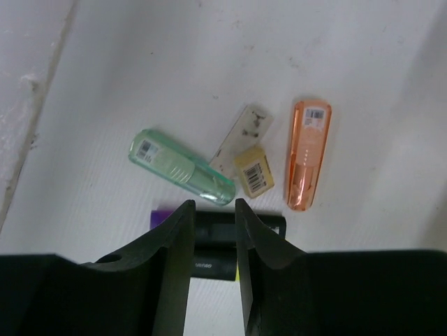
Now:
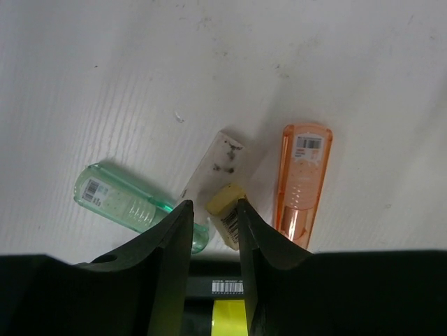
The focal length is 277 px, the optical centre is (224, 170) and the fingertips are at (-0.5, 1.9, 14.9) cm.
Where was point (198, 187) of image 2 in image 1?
[229, 148]
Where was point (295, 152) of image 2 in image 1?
[305, 121]
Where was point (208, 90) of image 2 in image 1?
[238, 74]
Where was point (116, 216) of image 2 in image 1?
[163, 171]
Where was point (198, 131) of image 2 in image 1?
[230, 105]
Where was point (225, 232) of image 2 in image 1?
[246, 184]
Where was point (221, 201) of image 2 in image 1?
[246, 159]
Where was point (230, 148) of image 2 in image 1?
[256, 117]
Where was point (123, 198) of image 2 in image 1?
[170, 156]
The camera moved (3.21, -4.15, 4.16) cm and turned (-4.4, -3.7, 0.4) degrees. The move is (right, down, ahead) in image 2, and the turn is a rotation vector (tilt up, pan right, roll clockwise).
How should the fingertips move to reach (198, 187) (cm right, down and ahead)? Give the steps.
Match in image 1: (229, 148)
Lens distortion: small
Without the rotation = (229, 148) rotated by (4.4, 3.7, -0.4) degrees = (247, 126)
Disparity in y = 126 - 187 = -61 px
Pixels from centre = 126 - 170 = -44 px
Depth = (focal length * move down - pixels from centre * move ahead) / disparity = (277 * (-4.15) - (-44) * 4.16) / (-61) = (-1149.55 - (-183.04)) / (-61) = -966.51 / (-61) = 15.8 cm
Right of the camera = (x - centre x) * depth / focal length = (198 - 224) * 15.8 / 277 = -1.5 cm
Down from the camera = (y - centre y) * depth / focal length = (187 - 170) * 15.8 / 277 = 1.0 cm
From the fingertips = (right, down, depth) - fingertips = (-1.5, 1.0, 15.8) - (-0.5, 1.9, 14.9) = (-1.0, -0.9, 0.9) cm
If I closed now, would that point be between the fingertips? maybe
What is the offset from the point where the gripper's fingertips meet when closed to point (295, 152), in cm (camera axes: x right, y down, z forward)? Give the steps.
Match in image 1: (305, 121)
Lens distortion: small
Without the rotation = (305, 121) rotated by (4.4, 3.7, -0.4) degrees = (326, 97)
Disparity in y = 97 - 152 = -55 px
Pixels from centre = 97 - 170 = -73 px
Depth = (focal length * move down - pixels from centre * move ahead) / disparity = (277 * (-4.15) - (-73) * 4.16) / (-55) = (-1149.55 - (-303.68)) / (-55) = -845.87 / (-55) = 15.4 cm
Right of the camera = (x - centre x) * depth / focal length = (295 - 224) * 15.4 / 277 = 3.9 cm
Down from the camera = (y - centre y) * depth / focal length = (152 - 170) * 15.4 / 277 = -1.0 cm
From the fingertips = (right, down, depth) - fingertips = (3.9, -1.0, 15.4) - (-0.5, 1.9, 14.9) = (4.4, -2.9, 0.5) cm
If I closed now, would that point be between the fingertips? no
